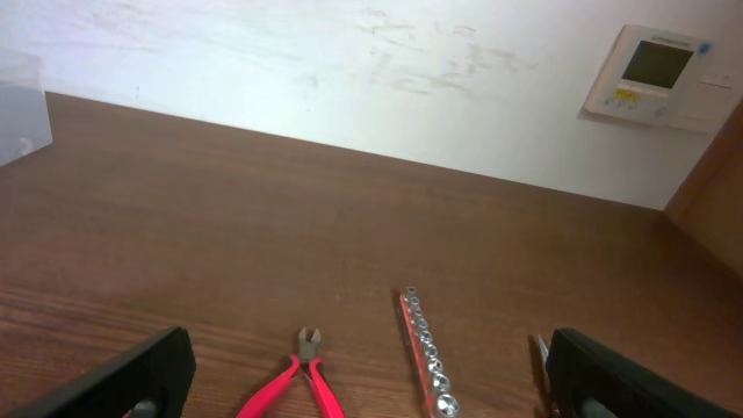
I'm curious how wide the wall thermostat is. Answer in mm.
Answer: 57 millimetres.
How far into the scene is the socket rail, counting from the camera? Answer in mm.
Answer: 285 millimetres.
